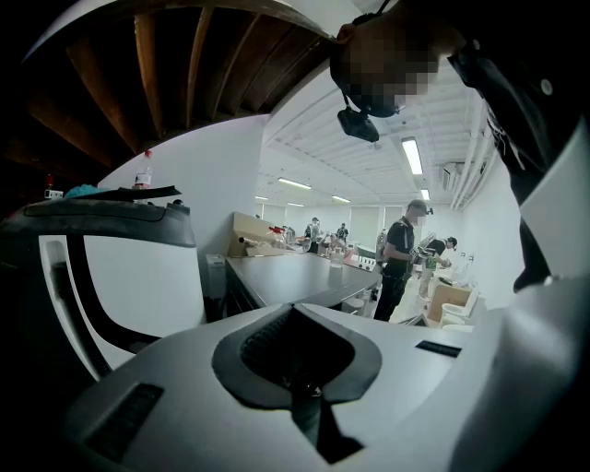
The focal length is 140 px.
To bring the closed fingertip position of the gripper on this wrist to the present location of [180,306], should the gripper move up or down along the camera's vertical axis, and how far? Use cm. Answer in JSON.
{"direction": "down", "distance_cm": 11.8}

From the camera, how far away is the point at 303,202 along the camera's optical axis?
5808mm

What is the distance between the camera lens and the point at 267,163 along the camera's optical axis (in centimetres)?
337.8

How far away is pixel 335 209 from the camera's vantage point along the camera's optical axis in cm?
568.5

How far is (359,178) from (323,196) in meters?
2.02

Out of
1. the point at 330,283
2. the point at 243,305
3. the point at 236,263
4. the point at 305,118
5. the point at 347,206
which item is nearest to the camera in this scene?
the point at 243,305

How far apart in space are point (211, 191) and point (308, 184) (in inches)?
149.84

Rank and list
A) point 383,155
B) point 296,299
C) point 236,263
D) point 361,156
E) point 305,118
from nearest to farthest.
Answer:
point 296,299
point 236,263
point 305,118
point 383,155
point 361,156

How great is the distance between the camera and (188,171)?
1126 millimetres

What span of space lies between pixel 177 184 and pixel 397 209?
20.613ft

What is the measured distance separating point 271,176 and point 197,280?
4.39 meters

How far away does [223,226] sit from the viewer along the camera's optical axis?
4.820 feet

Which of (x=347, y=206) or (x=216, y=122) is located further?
(x=347, y=206)

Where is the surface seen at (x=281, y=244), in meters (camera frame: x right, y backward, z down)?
(-0.090, -1.217, 0.089)

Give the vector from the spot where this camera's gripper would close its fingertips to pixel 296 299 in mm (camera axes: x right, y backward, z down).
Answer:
(4, -232, 115)

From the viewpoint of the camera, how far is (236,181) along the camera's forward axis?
1.48 m

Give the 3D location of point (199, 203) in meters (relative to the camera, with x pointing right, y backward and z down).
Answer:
(-0.953, -1.265, -0.326)

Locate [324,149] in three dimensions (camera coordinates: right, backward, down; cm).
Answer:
(66.9, -251.0, -171.9)

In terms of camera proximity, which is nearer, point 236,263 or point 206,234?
point 236,263

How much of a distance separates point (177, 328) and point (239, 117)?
1906 millimetres

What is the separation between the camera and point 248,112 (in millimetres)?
1298

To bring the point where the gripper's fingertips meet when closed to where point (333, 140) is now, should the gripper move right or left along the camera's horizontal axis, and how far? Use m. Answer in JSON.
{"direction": "right", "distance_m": 0.727}

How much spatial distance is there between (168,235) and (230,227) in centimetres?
135.4

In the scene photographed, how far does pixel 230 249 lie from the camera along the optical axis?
4.592 ft

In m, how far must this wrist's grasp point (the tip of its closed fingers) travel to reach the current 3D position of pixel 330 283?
0.39

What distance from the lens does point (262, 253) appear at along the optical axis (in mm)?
964
